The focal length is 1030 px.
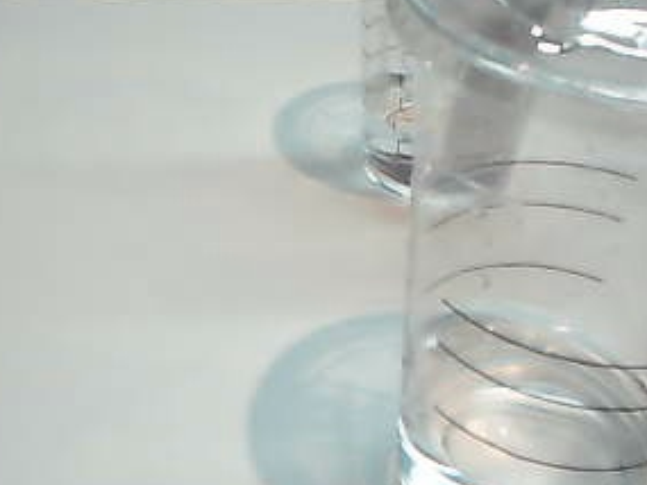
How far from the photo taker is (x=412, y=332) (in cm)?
24.1

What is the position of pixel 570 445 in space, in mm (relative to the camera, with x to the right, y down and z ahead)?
(53, 43, 225)

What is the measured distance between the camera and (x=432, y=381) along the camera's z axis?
235 millimetres

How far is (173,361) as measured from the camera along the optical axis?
0.322m

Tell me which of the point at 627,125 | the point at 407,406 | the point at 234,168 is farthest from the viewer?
the point at 234,168

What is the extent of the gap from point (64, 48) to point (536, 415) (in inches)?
13.65

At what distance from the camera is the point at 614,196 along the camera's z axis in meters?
0.184

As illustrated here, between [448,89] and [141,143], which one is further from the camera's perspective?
[141,143]

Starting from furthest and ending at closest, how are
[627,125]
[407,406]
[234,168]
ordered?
[234,168]
[407,406]
[627,125]

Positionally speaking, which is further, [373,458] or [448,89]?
[373,458]

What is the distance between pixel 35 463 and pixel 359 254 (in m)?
0.140

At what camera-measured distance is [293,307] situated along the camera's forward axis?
1.135ft

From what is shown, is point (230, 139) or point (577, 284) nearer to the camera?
point (577, 284)

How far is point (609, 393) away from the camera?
0.706 ft

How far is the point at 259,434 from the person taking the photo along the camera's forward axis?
0.981ft

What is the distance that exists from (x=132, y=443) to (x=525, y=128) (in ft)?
0.537

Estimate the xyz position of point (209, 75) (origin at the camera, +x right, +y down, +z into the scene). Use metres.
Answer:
(-0.053, -0.079, 0.480)

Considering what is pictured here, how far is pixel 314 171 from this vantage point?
417mm

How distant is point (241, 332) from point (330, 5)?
10.68 inches

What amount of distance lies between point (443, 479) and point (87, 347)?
0.130m

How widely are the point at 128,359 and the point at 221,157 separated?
0.124 m

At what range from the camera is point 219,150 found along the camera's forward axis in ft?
1.397

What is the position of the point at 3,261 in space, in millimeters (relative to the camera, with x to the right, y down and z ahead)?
(-112, 7, 357)
